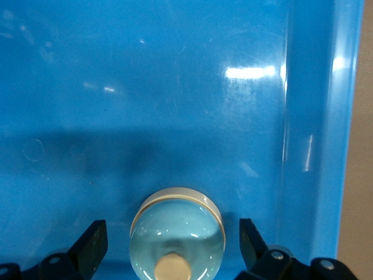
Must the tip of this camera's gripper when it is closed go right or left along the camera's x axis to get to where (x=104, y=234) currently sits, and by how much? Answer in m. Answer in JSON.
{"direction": "left", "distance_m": 0.043}

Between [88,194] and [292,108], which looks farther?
[88,194]

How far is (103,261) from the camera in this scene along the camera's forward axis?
0.553 ft

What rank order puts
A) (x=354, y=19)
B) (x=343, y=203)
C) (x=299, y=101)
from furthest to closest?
1. (x=343, y=203)
2. (x=299, y=101)
3. (x=354, y=19)

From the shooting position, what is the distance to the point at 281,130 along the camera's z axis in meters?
0.147

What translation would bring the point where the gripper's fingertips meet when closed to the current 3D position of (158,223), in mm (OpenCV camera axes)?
(-6, -12, -33)

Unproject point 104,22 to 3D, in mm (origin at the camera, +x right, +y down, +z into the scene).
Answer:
(-53, -76, 143)

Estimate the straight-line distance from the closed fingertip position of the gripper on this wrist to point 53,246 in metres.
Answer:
0.093

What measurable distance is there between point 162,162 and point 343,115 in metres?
0.110

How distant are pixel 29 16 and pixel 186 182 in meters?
0.150

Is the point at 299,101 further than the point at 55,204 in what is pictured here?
No

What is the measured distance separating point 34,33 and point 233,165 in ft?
0.517

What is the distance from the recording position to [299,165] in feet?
0.449

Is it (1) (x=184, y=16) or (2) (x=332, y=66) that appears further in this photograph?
(1) (x=184, y=16)

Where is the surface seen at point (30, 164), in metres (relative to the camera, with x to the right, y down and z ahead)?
(-0.112, 0.017, 0.159)

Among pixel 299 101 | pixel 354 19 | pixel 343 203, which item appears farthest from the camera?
pixel 343 203

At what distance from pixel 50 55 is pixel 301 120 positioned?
0.544ft

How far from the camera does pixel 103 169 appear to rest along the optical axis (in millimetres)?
157

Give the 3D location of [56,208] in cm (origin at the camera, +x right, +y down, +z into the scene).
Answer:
(-9.6, 4.9, 16.4)

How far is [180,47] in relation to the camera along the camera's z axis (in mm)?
143

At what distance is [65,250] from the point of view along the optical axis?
0.553 ft

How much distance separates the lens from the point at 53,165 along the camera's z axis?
0.159m

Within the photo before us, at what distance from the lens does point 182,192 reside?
150 mm

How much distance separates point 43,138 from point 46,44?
0.062 m

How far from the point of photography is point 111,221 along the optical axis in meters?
0.163

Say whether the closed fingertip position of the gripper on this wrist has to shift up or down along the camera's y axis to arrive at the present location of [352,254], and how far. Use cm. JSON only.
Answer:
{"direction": "down", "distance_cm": 2.2}

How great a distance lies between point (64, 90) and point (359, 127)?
199mm
